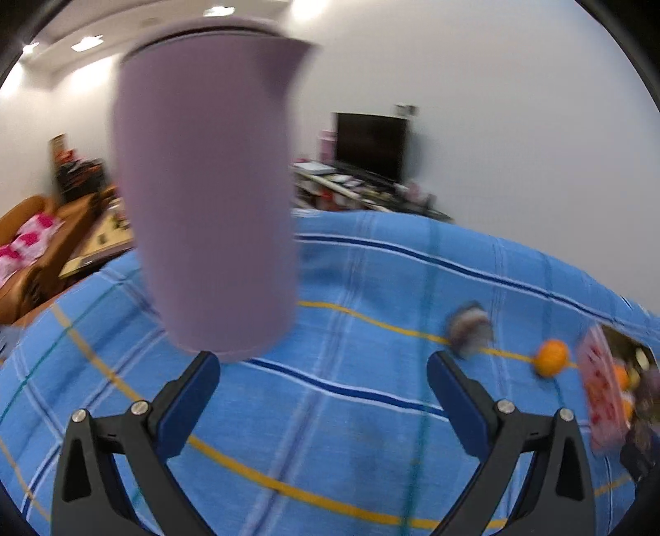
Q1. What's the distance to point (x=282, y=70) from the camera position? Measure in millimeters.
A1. 95 millimeters.

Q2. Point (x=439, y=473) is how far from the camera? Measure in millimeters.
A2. 112 millimeters.

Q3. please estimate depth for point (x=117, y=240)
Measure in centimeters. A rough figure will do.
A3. 102 centimeters.

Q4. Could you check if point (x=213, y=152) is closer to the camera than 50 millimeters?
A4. Nope.

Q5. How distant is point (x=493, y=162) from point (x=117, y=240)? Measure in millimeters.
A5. 2091 millimeters.

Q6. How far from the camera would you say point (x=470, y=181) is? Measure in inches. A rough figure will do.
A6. 47 inches.

